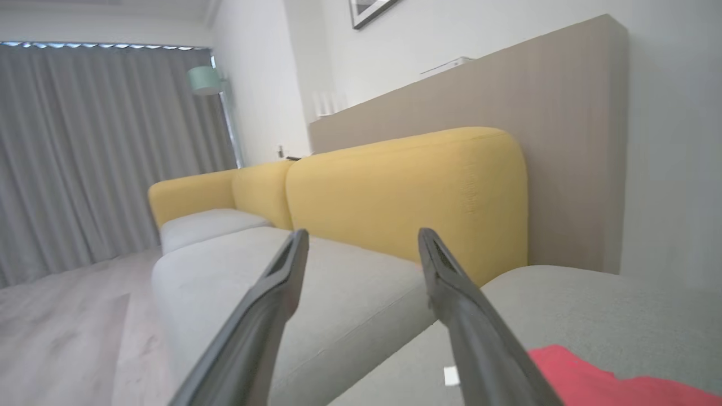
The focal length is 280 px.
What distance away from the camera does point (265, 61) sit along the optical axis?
198.8cm

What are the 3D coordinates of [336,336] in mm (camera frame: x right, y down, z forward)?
(-44, 222, 499)

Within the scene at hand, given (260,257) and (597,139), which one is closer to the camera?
(597,139)

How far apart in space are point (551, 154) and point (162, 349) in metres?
1.530

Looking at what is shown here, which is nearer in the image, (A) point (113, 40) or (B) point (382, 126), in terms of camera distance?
(B) point (382, 126)

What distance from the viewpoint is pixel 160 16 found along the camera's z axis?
2.665 m

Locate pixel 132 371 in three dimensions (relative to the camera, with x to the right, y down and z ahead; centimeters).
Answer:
(-83.2, 56.9, 96.0)

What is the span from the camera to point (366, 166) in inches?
36.30

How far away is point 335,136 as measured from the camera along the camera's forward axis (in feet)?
5.113

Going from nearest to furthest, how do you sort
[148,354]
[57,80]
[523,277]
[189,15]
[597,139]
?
[523,277] → [597,139] → [148,354] → [57,80] → [189,15]

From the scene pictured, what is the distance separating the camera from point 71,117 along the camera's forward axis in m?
2.366

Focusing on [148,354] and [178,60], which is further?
[178,60]

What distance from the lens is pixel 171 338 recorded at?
649 millimetres

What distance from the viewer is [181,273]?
89.5 centimetres

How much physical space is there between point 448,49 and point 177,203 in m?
2.293

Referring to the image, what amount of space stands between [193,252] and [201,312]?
557mm

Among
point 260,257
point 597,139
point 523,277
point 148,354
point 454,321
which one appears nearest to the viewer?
point 454,321

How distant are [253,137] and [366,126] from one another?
1.641 m

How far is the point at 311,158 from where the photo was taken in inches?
52.61

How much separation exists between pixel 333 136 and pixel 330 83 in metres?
0.498

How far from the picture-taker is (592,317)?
0.382 m

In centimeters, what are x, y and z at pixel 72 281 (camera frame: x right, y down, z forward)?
(-228.6, 52.4, 207.2)

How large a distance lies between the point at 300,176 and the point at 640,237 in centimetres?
131.1
